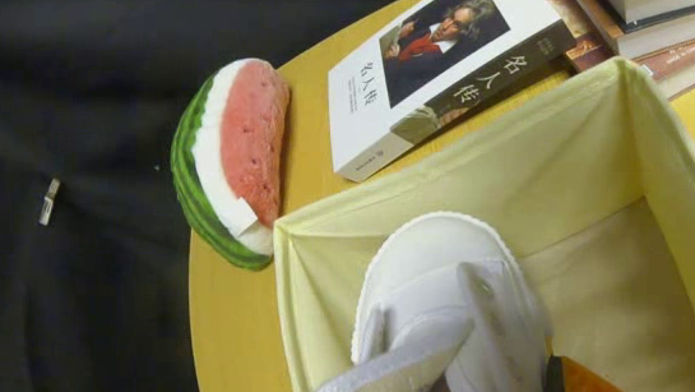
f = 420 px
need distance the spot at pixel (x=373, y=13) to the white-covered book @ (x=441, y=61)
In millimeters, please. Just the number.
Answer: 310
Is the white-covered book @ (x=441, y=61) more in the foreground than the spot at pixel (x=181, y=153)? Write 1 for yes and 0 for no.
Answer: 1
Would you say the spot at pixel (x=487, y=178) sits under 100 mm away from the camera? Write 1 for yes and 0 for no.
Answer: 0
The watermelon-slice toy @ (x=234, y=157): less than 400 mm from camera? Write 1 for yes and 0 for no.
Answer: 0
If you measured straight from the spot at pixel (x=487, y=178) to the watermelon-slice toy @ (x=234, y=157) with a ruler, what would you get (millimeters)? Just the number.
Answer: 345
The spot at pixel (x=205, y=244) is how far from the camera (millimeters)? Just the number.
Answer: 643
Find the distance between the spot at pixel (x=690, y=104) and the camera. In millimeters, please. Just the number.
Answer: 251
